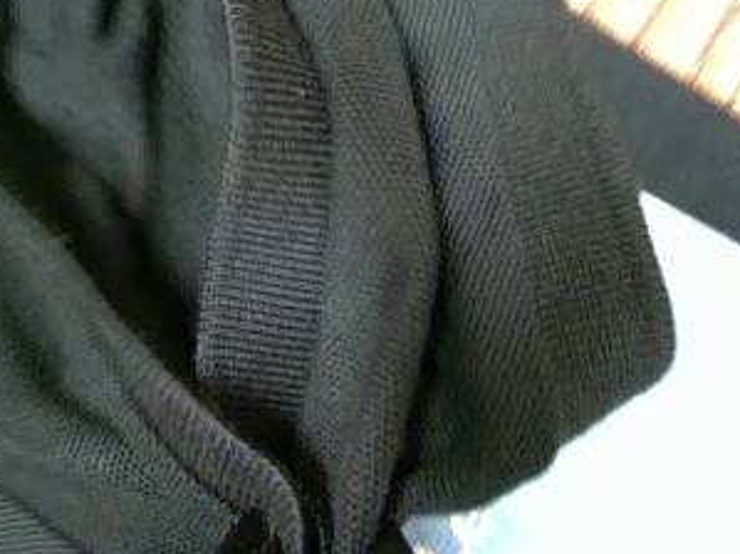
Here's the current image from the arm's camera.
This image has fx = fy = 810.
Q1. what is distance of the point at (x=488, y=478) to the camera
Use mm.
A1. 113

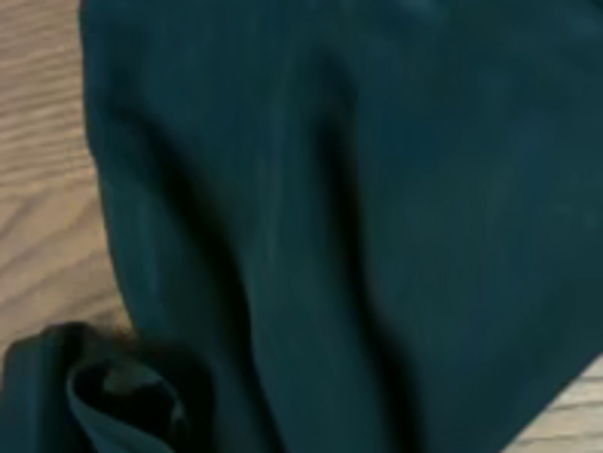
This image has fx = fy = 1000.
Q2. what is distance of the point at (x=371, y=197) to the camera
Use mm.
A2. 315

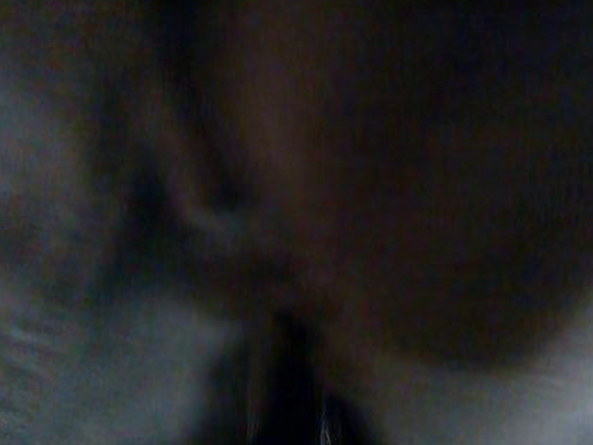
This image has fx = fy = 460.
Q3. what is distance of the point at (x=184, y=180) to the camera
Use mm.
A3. 86

